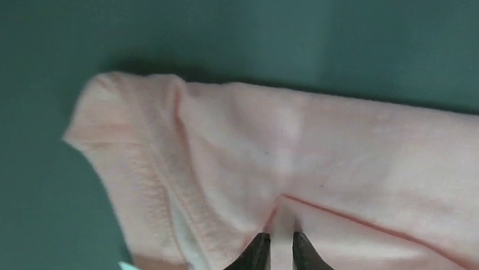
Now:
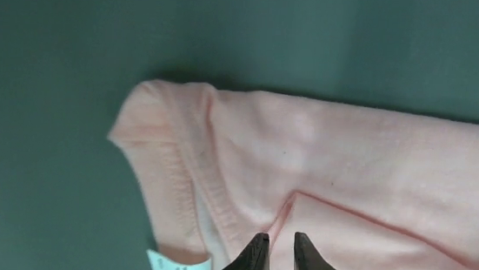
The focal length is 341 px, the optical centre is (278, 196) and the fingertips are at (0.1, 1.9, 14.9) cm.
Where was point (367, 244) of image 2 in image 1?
[361, 249]
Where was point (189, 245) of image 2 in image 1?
[165, 255]
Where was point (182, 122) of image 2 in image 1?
[146, 120]
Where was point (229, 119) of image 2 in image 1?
[201, 116]
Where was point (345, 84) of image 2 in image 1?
[334, 74]
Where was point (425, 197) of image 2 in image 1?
[425, 198]
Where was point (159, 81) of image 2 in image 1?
[117, 73]
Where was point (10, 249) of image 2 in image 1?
out of view
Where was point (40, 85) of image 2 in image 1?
out of view
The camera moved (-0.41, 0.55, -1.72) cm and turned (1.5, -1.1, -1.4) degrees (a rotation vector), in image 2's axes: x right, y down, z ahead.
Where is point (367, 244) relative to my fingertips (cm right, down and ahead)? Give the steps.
Same point in image 1: (361, 249)
Lens distortion: small
Corrected for the turn = (361, 249) rotated by (-1.5, 1.1, 1.4) degrees = (367, 261)
Disparity in y = 261 - 244 = 17 px
Pixels from centre = 261 - 196 = 65 px
Depth = (focal length × move down - pixels from centre × move ahead) / disparity = (341 × 0.55 - 65 × (-1.72)) / 17 = (187.55 - (-111.8)) / 17 = 299.35 / 17 = 17.6 cm
Right of the camera = (x - centre x) × depth / focal length = (367 - 278) × 17.6 / 341 = 4.6 cm
Down from the camera = (y - centre y) × depth / focal length = (244 - 196) × 17.6 / 341 = 2.5 cm
From the fingertips = (right, down, depth) - fingertips = (4.6, 2.5, 17.6) - (0.1, 1.9, 14.9) = (4.5, 0.6, 2.7) cm
Is that point where the fingertips would close? no
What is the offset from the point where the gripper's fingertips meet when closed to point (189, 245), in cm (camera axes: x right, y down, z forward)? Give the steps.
Same point in image 1: (165, 255)
Lens distortion: small
Corrected for the turn = (165, 255) rotated by (-1.5, 1.1, 1.4) degrees = (170, 261)
Disparity in x = 170 - 189 = -19 px
Pixels from centre = 170 - 278 = -108 px
Depth = (focal length × move right - pixels from centre × move ahead) / disparity = (341 × (-0.41) - (-108) × (-1.72)) / (-19) = (-139.81 - 185.76) / (-19) = -325.57 / (-19) = 17.1 cm
Right of the camera = (x - centre x) × depth / focal length = (189 - 278) × 17.1 / 341 = -4.5 cm
Down from the camera = (y - centre y) × depth / focal length = (245 - 196) × 17.1 / 341 = 2.5 cm
From the fingertips = (right, down, depth) - fingertips = (-4.5, 2.5, 17.1) - (0.1, 1.9, 14.9) = (-4.6, 0.6, 2.2) cm
Is that point where the fingertips would close? no
